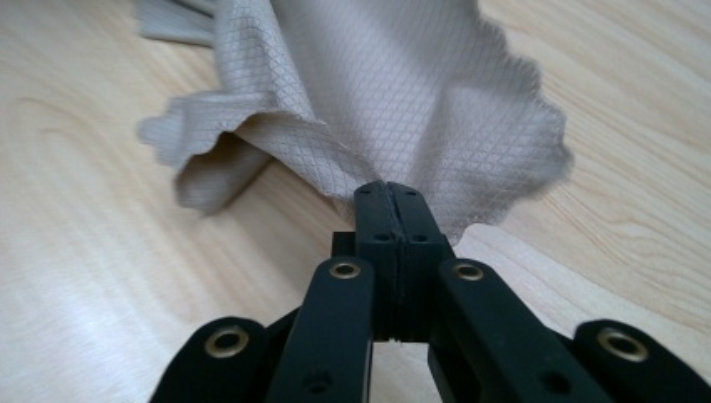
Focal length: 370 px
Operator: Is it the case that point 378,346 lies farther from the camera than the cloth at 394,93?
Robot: no
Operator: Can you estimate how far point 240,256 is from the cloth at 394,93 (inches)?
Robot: around 3.5 inches
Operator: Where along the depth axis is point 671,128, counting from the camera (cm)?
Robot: around 19.4 centimeters
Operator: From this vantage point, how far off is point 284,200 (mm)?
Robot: around 149 millimeters
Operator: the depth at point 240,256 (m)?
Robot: around 0.137 meters
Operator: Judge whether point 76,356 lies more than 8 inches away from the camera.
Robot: no
